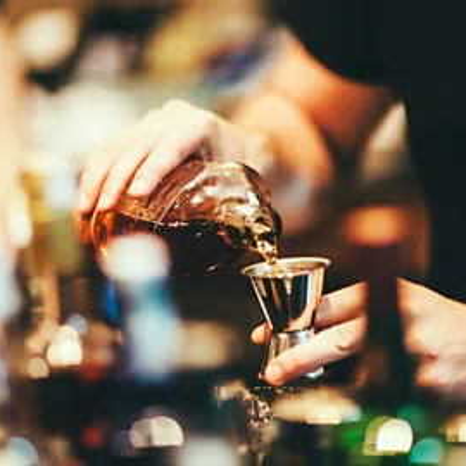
Need depth of the metal jigger @ x=289, y=301 from the camera.
(A) 65.1 centimetres
(B) 136.5 centimetres
(C) 94.3 centimetres
C
Determine the length of the metal jigger @ x=289, y=301.
(A) 4.5 centimetres
(B) 7.5 centimetres
(C) 20.8 centimetres
(D) 12.5 centimetres
B
